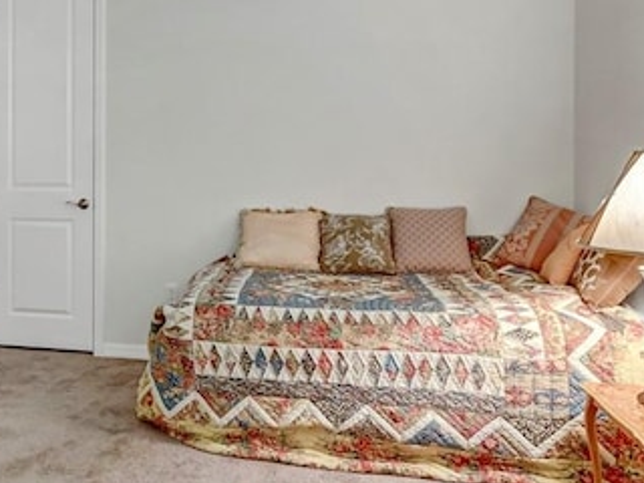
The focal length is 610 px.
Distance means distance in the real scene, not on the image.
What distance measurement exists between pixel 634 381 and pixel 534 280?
0.65 metres

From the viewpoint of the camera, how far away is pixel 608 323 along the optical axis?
2531mm

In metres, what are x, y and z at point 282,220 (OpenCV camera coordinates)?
(-0.23, -0.12, 3.39)

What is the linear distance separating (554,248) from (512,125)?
0.74 meters

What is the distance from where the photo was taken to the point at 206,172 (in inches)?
139

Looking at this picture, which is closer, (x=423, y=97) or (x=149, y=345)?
(x=149, y=345)

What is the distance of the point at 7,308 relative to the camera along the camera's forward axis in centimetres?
358

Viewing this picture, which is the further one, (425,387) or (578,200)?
(578,200)

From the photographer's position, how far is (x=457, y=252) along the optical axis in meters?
3.34

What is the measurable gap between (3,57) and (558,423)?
3398 millimetres

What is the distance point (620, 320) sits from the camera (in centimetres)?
255

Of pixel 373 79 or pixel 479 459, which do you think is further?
pixel 373 79

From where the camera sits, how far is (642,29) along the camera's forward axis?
107 inches

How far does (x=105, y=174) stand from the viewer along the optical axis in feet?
11.4

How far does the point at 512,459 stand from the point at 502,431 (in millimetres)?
103

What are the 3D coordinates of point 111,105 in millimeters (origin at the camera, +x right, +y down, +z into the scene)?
(-1256, -811, 3442)

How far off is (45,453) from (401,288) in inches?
65.0

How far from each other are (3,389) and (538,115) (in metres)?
3.13

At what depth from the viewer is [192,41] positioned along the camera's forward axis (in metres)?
3.42

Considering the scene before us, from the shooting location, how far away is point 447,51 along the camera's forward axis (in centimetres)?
346

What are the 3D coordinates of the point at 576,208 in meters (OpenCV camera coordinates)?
(1.28, -0.20, 3.52)
